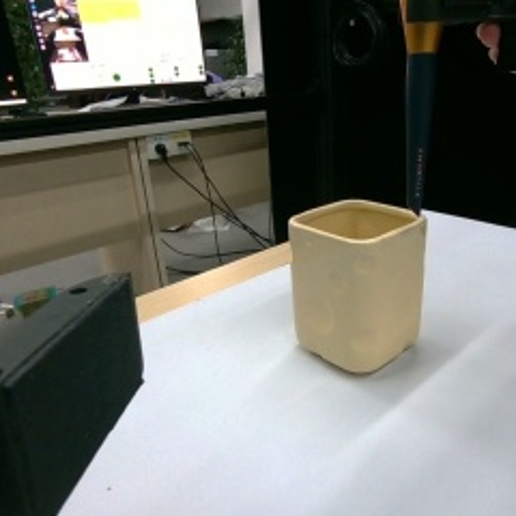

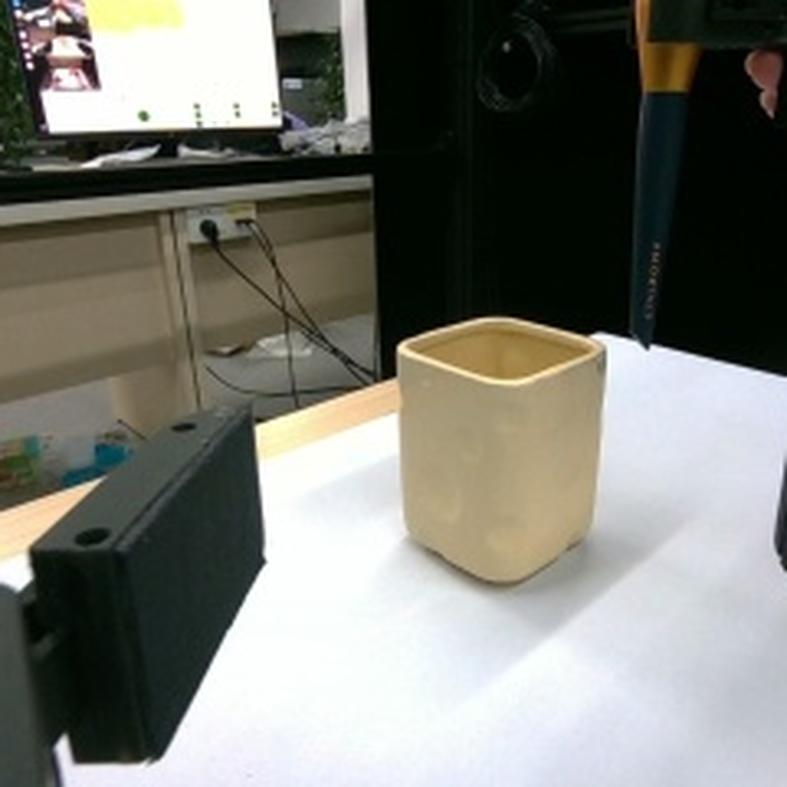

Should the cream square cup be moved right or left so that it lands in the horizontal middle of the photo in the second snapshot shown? left
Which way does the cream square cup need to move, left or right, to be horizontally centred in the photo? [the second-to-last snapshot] left
